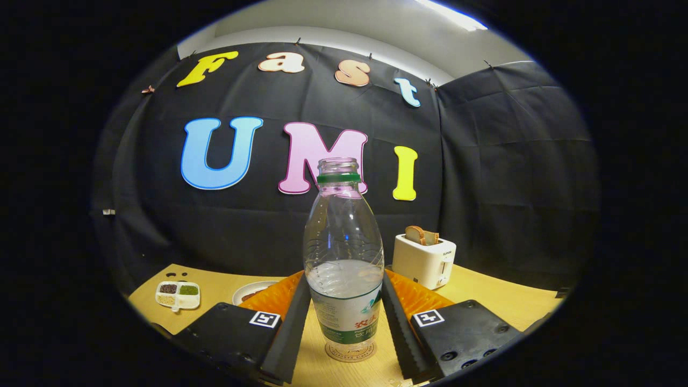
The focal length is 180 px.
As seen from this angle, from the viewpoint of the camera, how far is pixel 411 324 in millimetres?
63

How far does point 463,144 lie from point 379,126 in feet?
1.947

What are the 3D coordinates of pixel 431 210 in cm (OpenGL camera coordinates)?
(45.5, -6.6, -90.2)

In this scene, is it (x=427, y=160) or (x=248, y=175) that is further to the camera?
(x=427, y=160)

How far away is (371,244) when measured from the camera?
0.109 meters

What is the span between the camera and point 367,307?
10.3cm

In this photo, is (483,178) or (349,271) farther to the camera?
(483,178)

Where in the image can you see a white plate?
[251,293]

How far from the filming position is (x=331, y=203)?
0.356 ft

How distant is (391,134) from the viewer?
2.543ft

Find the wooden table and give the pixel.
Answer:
(494, 301)

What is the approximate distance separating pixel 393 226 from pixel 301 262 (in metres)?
0.431

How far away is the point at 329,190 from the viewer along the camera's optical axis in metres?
0.110

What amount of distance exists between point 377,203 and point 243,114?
2.199 feet

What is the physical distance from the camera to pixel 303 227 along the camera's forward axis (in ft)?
1.919

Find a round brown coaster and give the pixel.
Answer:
[351,355]

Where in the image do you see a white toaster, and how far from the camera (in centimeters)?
(424, 260), 42.9 centimeters

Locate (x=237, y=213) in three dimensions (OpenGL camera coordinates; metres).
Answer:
(-0.361, -0.048, -0.486)

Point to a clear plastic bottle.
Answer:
[344,252]

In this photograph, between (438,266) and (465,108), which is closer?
(438,266)

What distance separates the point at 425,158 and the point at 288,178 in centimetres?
72.5

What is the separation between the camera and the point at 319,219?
4.28 inches
